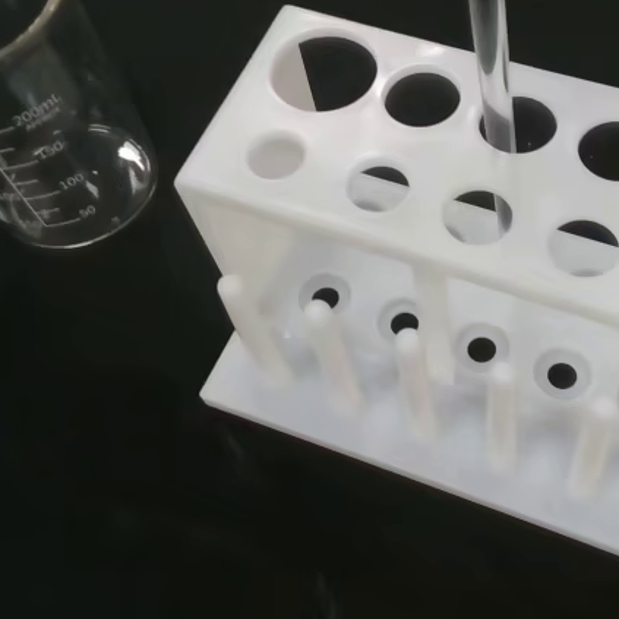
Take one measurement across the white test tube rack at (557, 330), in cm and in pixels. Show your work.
Physical size ~ 13.1 cm
Edge pixels: (512, 514), (618, 89)
Size in the image = sqrt((618 - 512)**2 + (514 - 89)**2) = 438 px
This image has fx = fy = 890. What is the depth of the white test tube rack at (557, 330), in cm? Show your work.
Distance = focal length * physical size / size in the image = 890 * 13.1 / 438 = 26.6 cm
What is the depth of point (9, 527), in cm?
28.4
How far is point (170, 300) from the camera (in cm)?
32.4
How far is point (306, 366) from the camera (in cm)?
30.1
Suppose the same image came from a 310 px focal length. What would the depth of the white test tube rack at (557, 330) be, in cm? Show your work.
Distance = focal length * physical size / size in the image = 310 * 13.1 / 438 = 9.3 cm
